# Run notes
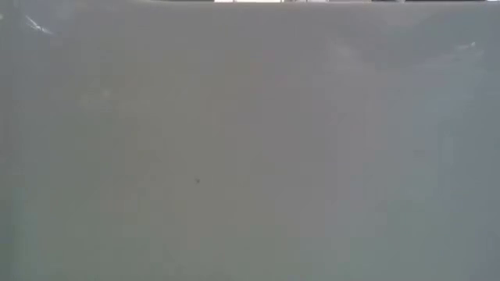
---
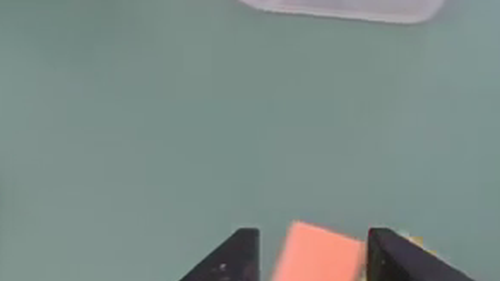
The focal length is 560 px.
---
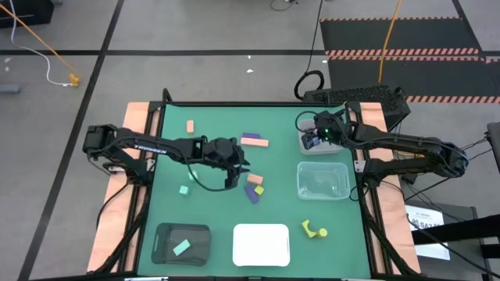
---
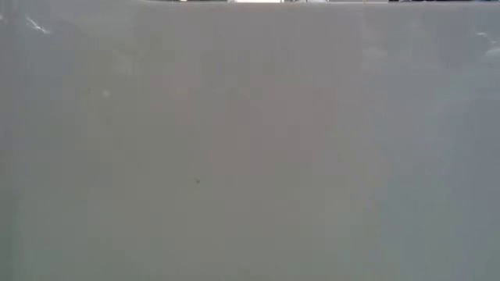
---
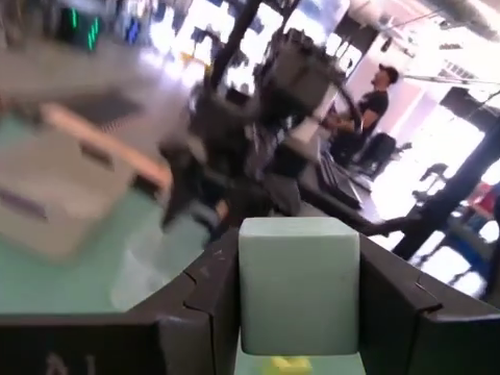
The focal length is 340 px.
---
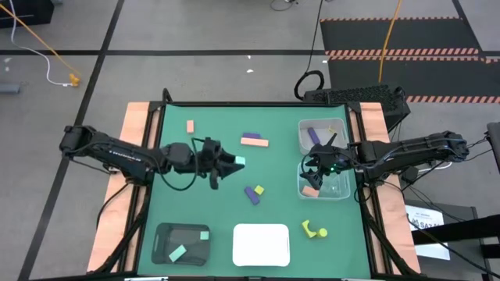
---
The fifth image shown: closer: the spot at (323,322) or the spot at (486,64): the spot at (323,322)
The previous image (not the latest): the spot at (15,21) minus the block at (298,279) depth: 323 cm
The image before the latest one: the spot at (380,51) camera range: 406 cm
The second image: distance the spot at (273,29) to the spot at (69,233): 15 cm
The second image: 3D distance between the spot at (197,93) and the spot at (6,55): 10 cm
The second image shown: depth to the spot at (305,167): 26 cm
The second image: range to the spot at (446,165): 26 cm
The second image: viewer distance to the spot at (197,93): 28 cm
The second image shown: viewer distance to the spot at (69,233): 24 cm
